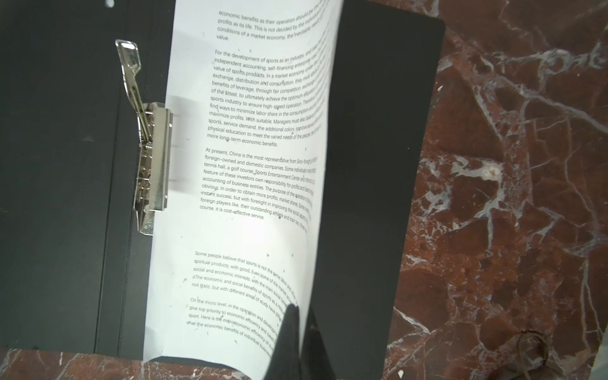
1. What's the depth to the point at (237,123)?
17 centimeters
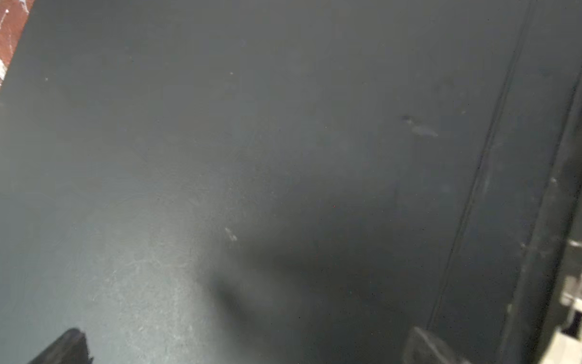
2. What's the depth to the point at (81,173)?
15 centimeters
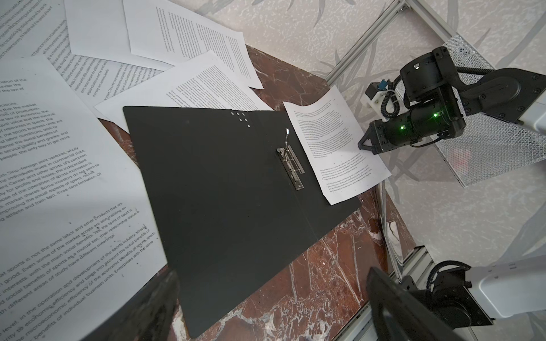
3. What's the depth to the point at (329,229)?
42 centimeters
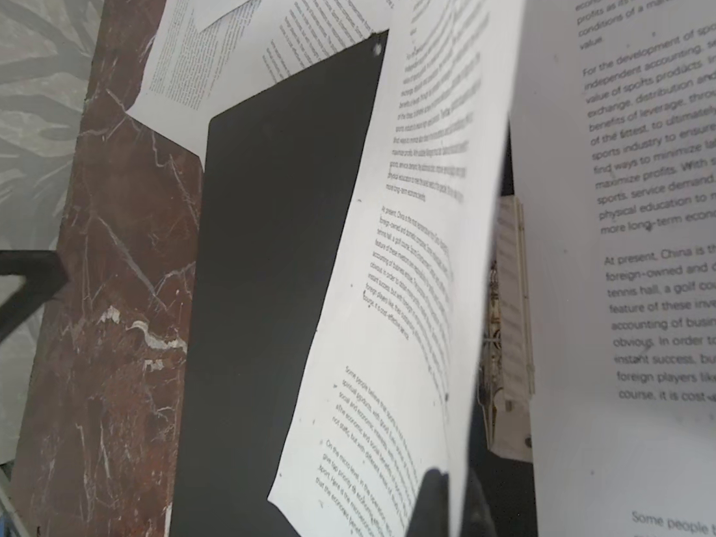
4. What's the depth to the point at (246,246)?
33 centimeters
